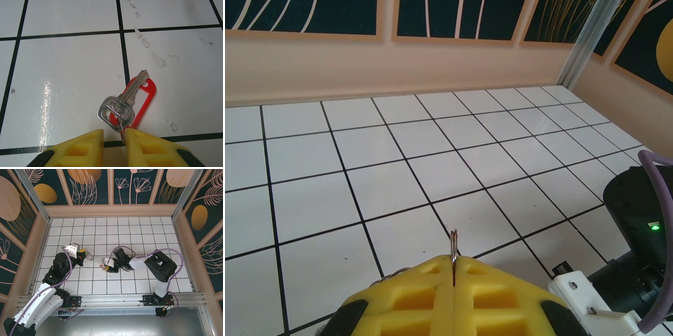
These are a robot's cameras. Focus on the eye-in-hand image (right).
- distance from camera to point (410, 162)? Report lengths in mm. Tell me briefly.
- Its depth is about 466 mm.
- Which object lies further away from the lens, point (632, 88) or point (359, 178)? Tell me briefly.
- Point (632, 88) is the farther one.
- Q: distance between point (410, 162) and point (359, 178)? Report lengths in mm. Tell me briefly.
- 89 mm
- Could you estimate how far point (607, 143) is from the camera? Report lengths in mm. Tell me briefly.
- 650 mm from the camera.
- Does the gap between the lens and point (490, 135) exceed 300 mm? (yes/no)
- Yes
